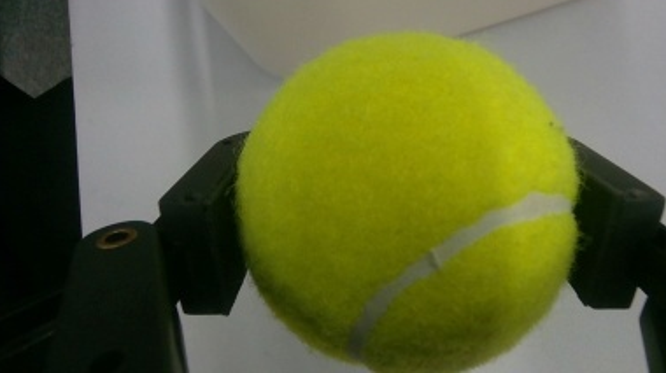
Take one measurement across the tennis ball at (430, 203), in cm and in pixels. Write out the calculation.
Physical size ~ 6.2 cm
Endpoints: (237, 203), (573, 203)
Size in pixels = 573 - 237 = 336 px
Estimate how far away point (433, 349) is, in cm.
6.0
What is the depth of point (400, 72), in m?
0.066
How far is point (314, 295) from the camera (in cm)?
6.2
